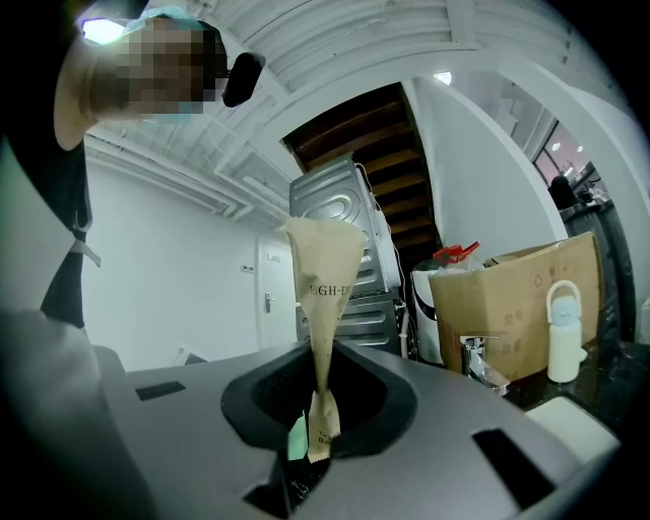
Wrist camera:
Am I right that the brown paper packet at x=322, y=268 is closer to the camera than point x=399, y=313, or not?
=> yes
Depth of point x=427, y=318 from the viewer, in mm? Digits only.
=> 1026
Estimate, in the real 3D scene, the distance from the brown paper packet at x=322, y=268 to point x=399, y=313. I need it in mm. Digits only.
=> 643
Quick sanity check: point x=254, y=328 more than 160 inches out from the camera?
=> no
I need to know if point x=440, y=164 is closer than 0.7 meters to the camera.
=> no
